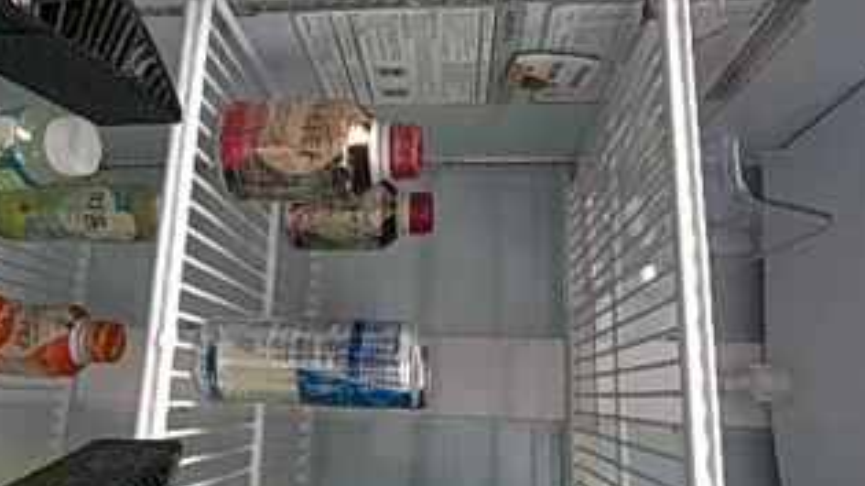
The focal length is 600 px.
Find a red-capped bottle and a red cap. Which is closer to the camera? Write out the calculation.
Red-capped bottle: at (363, 223), depth: about 50.9 cm
Red cap: at (405, 133), depth: about 37.4 cm
Comparison: 37.4 < 50.9
Closer to the camera: red cap
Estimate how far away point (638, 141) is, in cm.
40.7
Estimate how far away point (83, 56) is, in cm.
13.4
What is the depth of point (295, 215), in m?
0.51
